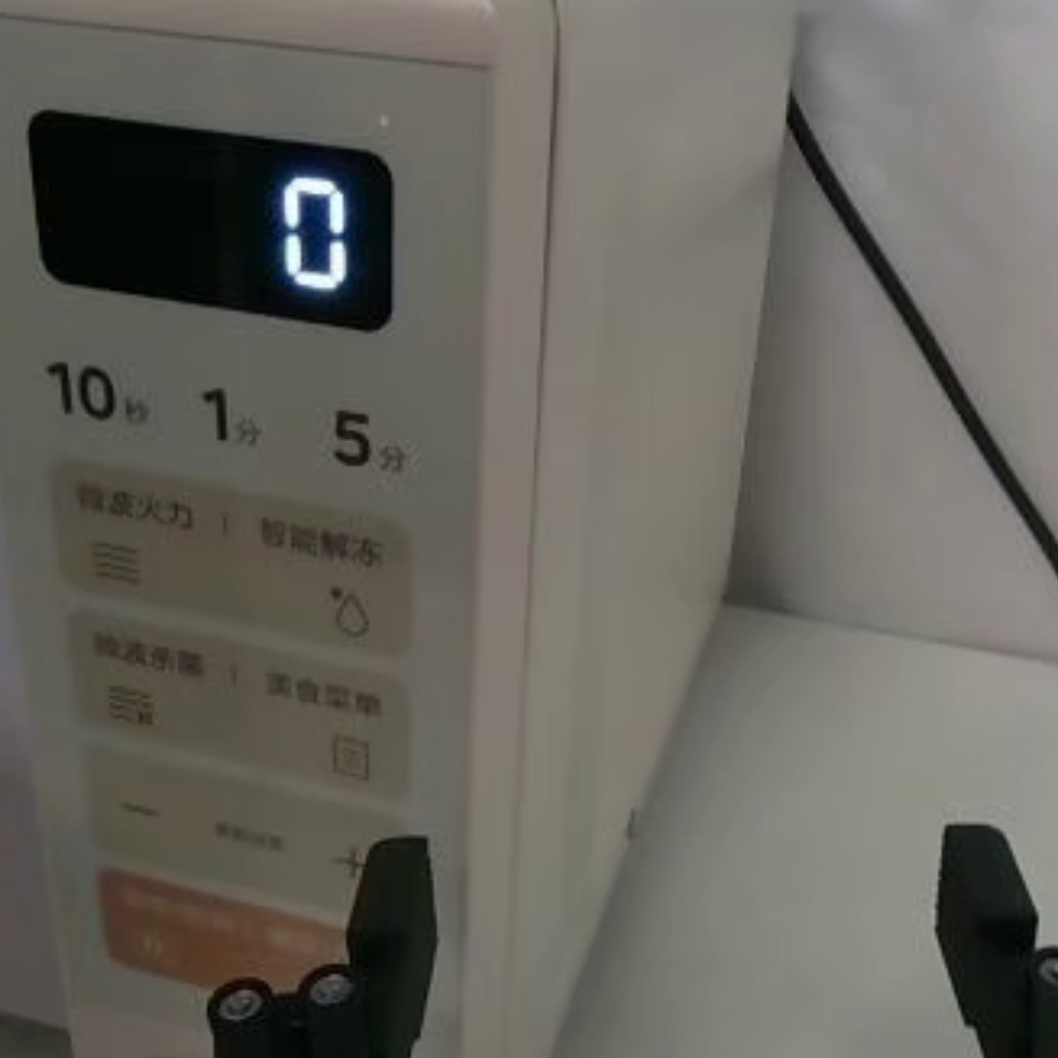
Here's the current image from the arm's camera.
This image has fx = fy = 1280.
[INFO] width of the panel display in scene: 0.9 inches
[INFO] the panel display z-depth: 6.7 inches
